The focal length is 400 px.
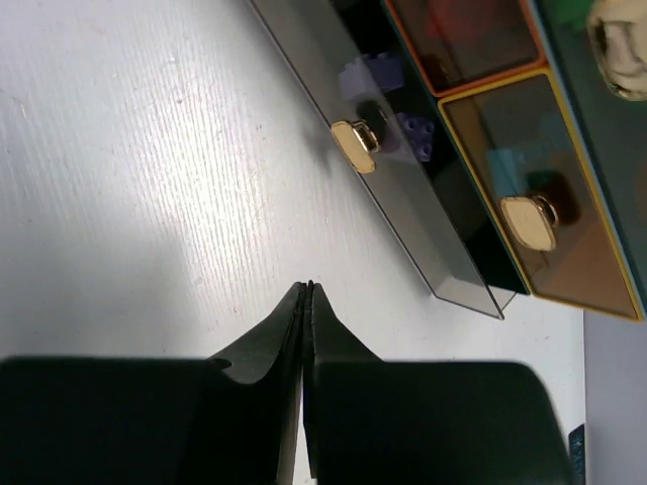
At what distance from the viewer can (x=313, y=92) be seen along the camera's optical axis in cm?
28.7

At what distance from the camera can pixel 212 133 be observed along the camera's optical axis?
25.9cm

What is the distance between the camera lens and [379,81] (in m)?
0.25

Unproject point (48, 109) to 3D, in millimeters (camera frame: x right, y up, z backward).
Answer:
(-154, 77, -218)

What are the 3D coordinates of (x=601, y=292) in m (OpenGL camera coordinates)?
(0.167, -0.026, -0.235)

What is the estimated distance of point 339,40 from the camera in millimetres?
254

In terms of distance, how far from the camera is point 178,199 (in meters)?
0.25

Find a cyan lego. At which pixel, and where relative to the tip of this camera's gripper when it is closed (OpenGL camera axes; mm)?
(502,162), offset (108, 66, -74)

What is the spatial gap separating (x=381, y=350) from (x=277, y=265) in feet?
0.40

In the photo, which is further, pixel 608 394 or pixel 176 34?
pixel 608 394

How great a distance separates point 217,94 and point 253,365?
0.23m

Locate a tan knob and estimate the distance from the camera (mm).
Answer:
[354, 146], 257 mm

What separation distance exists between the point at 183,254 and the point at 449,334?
25.3 cm

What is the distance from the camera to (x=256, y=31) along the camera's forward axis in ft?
0.87

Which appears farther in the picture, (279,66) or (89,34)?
(279,66)

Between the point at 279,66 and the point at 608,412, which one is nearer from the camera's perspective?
the point at 279,66

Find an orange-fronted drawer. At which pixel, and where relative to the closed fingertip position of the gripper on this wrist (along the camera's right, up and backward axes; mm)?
(540, 203), offset (125, 41, -66)

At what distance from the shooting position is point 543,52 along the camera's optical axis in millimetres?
161

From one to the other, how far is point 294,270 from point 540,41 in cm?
20.2

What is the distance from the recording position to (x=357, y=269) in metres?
0.32

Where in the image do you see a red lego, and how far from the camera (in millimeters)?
(455,29), 187 millimeters
